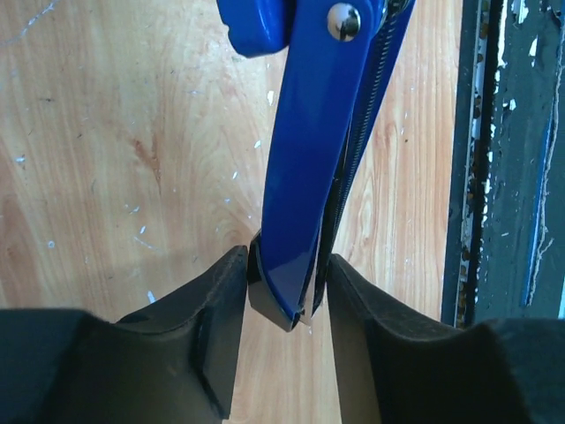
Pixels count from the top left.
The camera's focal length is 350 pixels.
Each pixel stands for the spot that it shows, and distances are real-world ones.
[INFO] pixel (159, 290) → pixel (194, 151) length: 8 cm
[INFO] pixel (411, 336) distance from viewpoint: 6 cm
[INFO] camera-to-pixel (469, 146) distance: 27 cm
[INFO] pixel (169, 72) camera distance: 16 cm
[INFO] pixel (32, 203) depth estimate: 15 cm
[INFO] pixel (194, 151) depth: 18 cm
